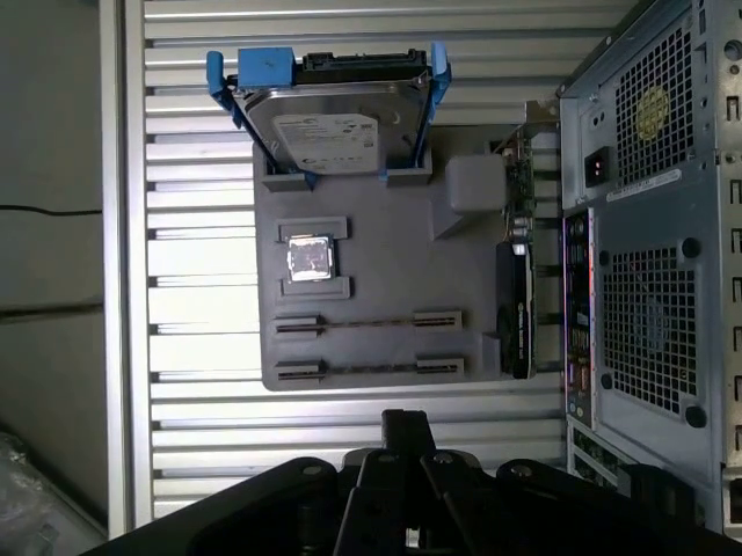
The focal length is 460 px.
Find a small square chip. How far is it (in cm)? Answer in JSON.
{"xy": [310, 257], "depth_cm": 35.5}
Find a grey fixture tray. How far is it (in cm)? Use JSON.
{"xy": [382, 250], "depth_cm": 36.6}
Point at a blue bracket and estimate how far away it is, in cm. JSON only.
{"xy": [266, 67], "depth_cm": 21.7}
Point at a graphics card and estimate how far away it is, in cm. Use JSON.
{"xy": [517, 312], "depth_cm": 29.6}
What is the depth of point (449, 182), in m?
0.238
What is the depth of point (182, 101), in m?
0.377
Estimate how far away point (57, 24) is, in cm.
109.1
